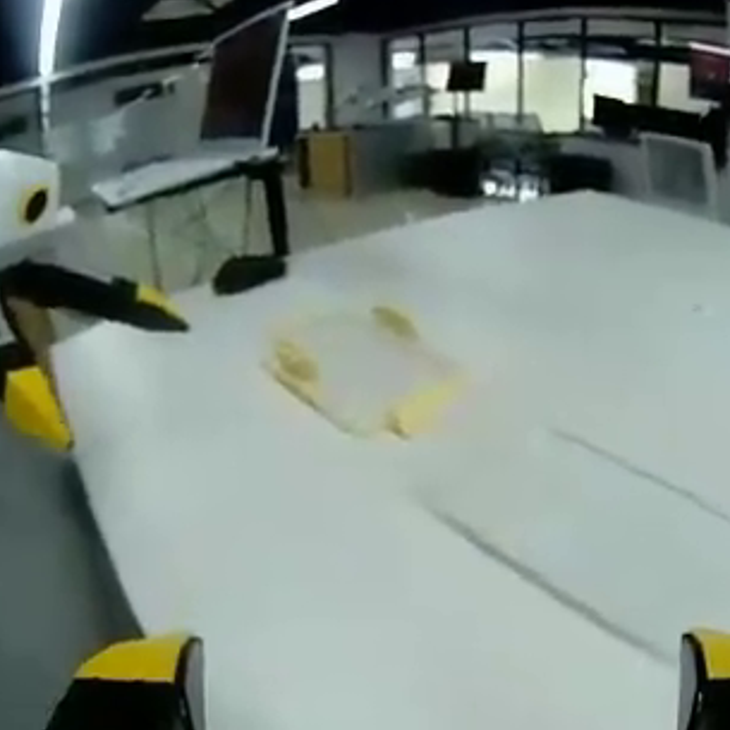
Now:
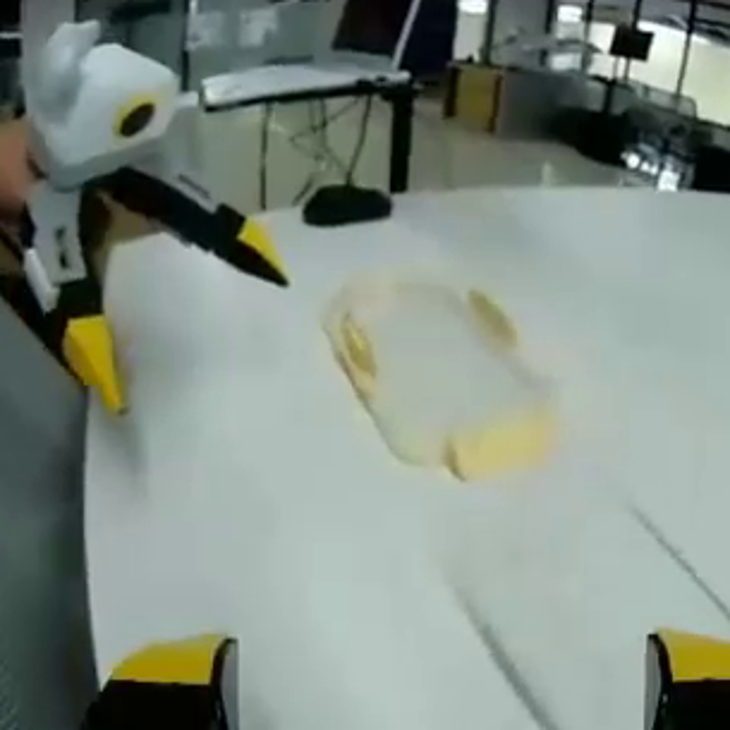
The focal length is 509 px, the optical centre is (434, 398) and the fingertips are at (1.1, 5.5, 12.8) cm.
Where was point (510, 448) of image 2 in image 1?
[438, 409]
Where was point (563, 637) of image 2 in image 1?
[529, 522]
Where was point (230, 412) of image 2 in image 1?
[190, 440]
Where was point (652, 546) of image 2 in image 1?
[583, 452]
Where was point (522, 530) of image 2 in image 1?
[467, 459]
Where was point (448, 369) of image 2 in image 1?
[371, 367]
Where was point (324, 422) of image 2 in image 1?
[273, 426]
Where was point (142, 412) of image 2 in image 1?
[115, 460]
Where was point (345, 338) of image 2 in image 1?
[280, 360]
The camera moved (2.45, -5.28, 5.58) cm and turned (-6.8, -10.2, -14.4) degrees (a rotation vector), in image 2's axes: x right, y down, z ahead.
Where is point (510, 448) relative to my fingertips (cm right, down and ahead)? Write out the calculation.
Same point in image 1: (438, 409)
Lens distortion: small
Without the rotation = (438, 409) rotated by (6.8, 10.2, 14.4) degrees = (534, 361)
Disparity in y = 361 − 448 = -87 px
Pixels from centre = 361 − 398 = -37 px
Depth = (focal length × move down − pixels from centre × move ahead) / disparity = (509 × (-5.28) − (-37) × 5.58) / (-87) = (-2687.52 − (-206.46)) / (-87) = -2481.06 / (-87) = 28.5 cm
Right of the camera = (x − centre x) × depth / focal length = (510 − 434) × 28.5 / 509 = 4.3 cm
Down from the camera = (y − centre y) × depth / focal length = (448 − 398) × 28.5 / 509 = 2.8 cm
From the fingertips = (right, down, depth) − fingertips = (4.3, 2.8, 28.5) − (1.1, 5.5, 12.8) = (3.2, -2.7, 15.7) cm
Would the fingertips close on that exact spot? no
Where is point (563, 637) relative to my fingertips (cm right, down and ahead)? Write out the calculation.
Same point in image 1: (529, 522)
Lens distortion: too large to triangulate
Depth by eye ≈ 19.8 cm
Right of the camera ≈ 5.6 cm
Down from the camera ≈ 10.4 cm
From the fingertips = (right, down, depth) − fingertips = (5.6, 10.4, 19.8) − (1.1, 5.5, 12.8) = (4.5, 4.9, 7.0) cm
Would the fingertips close on that exact spot? no
